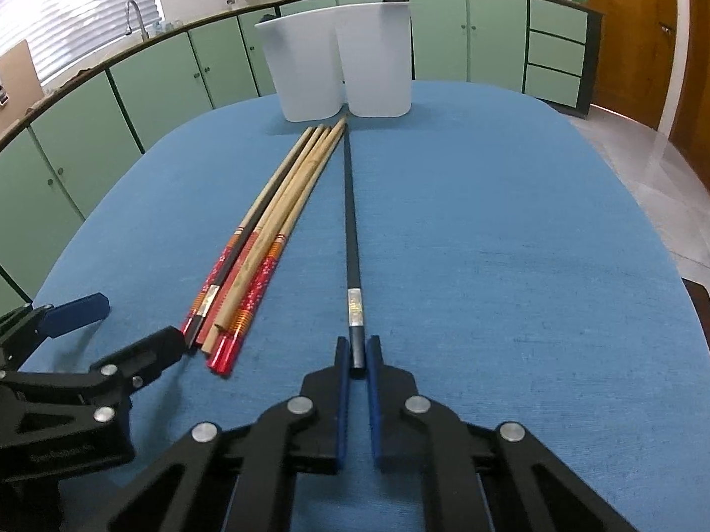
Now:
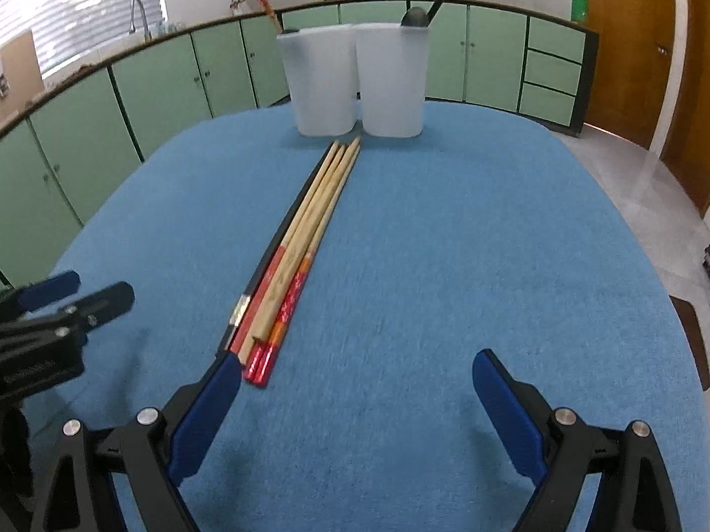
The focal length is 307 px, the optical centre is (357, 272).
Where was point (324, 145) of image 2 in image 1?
[307, 129]
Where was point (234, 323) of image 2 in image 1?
[202, 314]
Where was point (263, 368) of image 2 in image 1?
[226, 357]
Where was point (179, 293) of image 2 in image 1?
[158, 285]
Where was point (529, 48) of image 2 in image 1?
[531, 29]
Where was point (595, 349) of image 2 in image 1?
[597, 338]
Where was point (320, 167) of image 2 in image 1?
[300, 151]
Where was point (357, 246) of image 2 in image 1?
[333, 229]
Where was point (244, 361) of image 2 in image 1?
[209, 350]
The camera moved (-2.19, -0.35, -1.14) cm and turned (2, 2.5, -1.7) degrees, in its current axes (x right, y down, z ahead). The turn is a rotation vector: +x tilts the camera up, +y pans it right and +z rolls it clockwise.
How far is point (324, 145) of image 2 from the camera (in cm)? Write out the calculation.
In image 1: (307, 129)
Lens distortion: too large to triangulate
Depth by eye ≈ 29.8 cm
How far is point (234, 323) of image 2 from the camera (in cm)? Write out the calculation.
In image 1: (202, 314)
Lens distortion: too large to triangulate
Depth by eye ≈ 15.6 cm
